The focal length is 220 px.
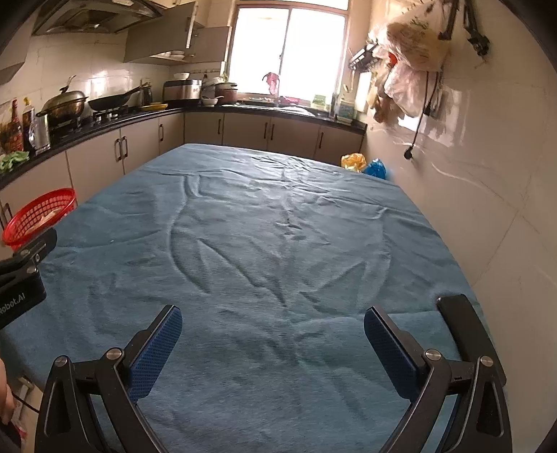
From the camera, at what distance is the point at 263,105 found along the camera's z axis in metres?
1.86

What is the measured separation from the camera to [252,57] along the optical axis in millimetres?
1764

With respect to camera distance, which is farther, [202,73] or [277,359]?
[202,73]

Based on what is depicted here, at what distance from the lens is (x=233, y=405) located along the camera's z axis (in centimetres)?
11.5

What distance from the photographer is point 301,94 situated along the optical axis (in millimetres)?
1901

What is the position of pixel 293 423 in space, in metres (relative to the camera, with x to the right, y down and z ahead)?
(0.012, 0.137, 0.108)

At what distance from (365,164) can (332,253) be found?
3.192ft

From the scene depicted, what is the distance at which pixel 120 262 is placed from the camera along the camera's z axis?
206 mm

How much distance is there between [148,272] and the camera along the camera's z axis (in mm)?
204

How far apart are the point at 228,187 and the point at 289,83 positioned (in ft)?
6.56

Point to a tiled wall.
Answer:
(493, 174)

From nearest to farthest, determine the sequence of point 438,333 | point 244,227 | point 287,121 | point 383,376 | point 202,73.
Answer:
point 383,376 < point 438,333 < point 244,227 < point 287,121 < point 202,73

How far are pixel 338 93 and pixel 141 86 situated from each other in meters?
1.61

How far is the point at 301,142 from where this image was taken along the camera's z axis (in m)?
1.59

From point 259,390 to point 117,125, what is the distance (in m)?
1.33

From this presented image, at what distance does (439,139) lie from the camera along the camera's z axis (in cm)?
56.0

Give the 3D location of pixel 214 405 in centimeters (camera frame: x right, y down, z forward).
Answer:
(-4.4, 12.4, 11.2)

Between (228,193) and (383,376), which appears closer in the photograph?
(383,376)
